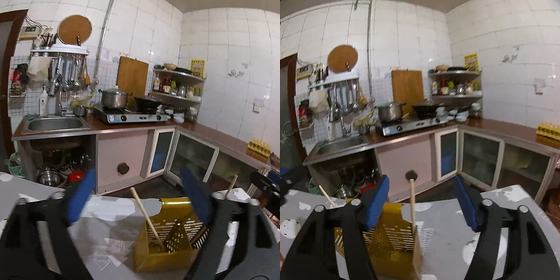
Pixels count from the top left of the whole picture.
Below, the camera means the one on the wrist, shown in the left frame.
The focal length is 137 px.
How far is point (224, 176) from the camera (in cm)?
110.0
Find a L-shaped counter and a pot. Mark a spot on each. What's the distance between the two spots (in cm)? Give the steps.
L-shaped counter: at (133, 128), depth ≈ 112.4 cm
Pot: at (114, 98), depth ≈ 115.2 cm
Gap in the image plane ≈ 30.5 cm
Depth gap = 115.2 − 112.4 = 2.8 cm
Total distance = √(gap in the image plane² + depth gap²) = √(30.5² + 2.8²) = 30.6 cm
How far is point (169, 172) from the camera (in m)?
1.63
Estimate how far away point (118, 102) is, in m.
1.18
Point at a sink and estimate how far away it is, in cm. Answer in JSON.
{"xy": [56, 123], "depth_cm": 94.3}
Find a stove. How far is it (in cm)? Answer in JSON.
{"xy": [131, 116], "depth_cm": 117.1}
